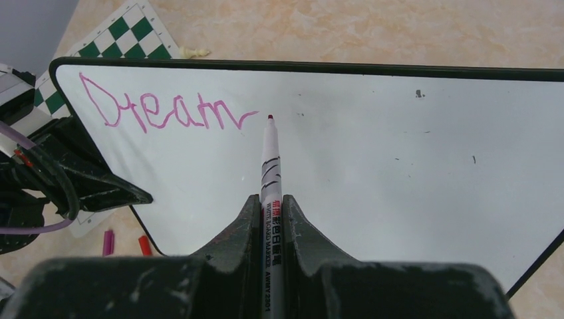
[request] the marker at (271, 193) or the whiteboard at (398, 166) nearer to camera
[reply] The marker
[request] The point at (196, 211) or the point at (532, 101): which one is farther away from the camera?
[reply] The point at (196, 211)
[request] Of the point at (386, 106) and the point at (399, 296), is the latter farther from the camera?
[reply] No
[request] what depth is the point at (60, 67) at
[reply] 23.4 centimeters
